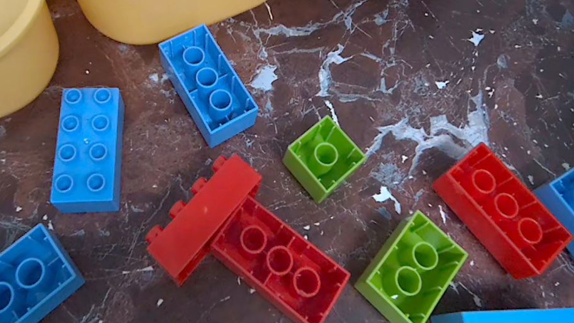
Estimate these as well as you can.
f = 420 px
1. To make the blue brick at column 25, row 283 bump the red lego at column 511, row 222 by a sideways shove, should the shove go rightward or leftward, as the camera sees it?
rightward
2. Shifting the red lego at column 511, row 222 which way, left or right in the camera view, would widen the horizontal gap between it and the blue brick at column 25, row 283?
right
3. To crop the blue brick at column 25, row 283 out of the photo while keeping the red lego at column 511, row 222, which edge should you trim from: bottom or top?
bottom
